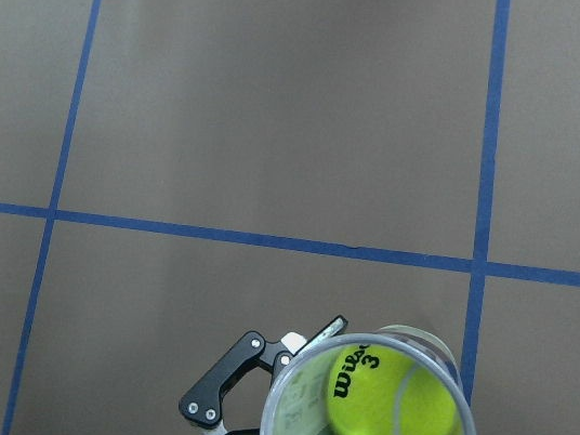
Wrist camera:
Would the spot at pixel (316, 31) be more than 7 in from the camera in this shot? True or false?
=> true
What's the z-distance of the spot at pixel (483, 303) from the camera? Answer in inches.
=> approximately 14.4 in
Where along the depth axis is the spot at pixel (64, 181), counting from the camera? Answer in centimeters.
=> approximately 49.9 cm
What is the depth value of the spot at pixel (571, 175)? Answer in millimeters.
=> approximately 365 mm
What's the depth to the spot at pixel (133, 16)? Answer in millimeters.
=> approximately 509 mm
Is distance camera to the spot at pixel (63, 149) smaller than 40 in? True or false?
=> true
